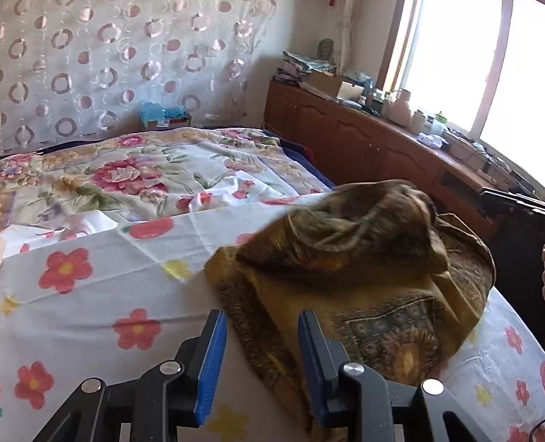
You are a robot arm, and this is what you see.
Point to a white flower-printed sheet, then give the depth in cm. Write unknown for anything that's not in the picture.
[104, 300], 16.9 cm
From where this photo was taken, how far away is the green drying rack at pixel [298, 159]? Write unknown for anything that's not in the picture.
unknown
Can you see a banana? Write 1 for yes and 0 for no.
0
